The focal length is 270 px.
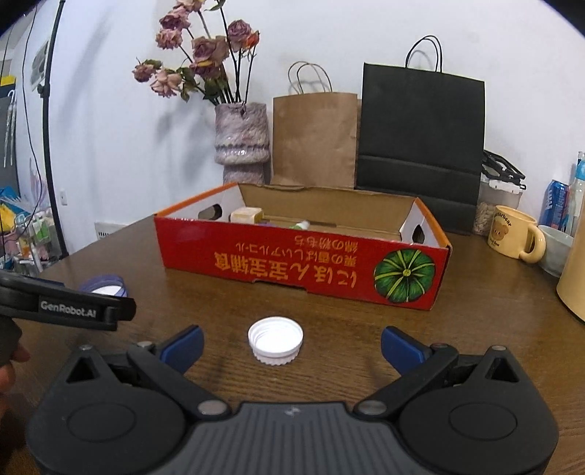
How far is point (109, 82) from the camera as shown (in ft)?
2.345

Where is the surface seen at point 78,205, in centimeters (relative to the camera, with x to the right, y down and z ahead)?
(-112.6, -31.0, 106.6)

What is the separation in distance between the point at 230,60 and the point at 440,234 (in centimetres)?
67.9

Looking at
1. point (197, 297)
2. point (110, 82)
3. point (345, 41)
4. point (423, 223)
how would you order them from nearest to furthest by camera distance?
point (197, 297)
point (423, 223)
point (345, 41)
point (110, 82)

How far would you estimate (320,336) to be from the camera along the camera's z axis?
8.75 inches

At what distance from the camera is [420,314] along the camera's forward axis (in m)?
0.247

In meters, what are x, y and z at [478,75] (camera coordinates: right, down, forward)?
(0.426, -0.438, 0.402)

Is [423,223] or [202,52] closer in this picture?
[423,223]

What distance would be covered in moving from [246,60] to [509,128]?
2.248ft

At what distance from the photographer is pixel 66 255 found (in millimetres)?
663

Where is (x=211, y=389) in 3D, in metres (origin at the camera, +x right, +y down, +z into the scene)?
(-0.056, 0.086, 0.166)

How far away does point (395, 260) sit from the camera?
0.235 meters

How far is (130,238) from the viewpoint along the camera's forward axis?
425 millimetres

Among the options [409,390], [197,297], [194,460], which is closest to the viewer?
[194,460]

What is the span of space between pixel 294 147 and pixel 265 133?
7.9cm

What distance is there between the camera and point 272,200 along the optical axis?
485 mm

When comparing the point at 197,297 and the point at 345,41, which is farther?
the point at 345,41

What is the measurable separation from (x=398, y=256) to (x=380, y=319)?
0.199 ft

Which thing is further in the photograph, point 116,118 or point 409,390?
point 116,118

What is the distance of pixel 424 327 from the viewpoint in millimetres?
229

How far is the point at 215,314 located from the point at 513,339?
11.86 inches

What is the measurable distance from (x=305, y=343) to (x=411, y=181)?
0.409 metres

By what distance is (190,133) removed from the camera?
714 mm
